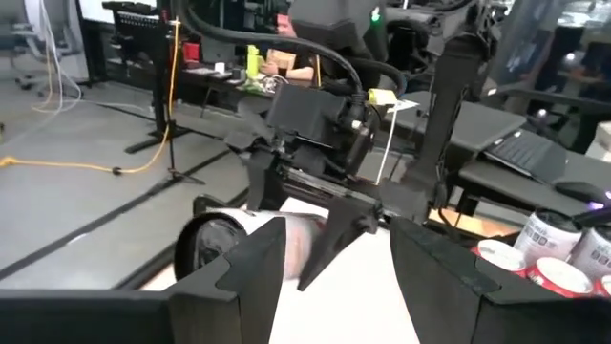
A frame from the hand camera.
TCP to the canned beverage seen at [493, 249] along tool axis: 233mm
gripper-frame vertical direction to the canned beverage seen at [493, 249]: down
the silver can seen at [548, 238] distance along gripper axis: 247mm
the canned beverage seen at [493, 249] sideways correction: 220mm right
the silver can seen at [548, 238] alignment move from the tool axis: 299mm right, 156mm down
